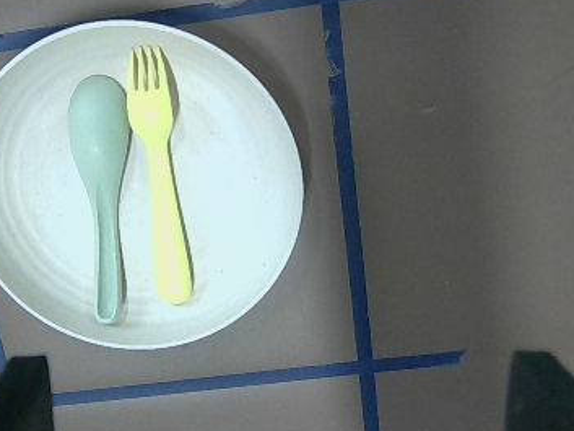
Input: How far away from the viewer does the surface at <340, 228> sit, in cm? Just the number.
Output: 47.3
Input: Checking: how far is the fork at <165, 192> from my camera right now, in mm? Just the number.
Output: 446
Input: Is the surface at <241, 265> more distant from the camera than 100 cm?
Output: No.
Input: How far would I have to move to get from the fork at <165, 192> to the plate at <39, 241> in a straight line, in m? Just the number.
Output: 0.088
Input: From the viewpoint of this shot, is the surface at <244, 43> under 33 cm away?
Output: No.
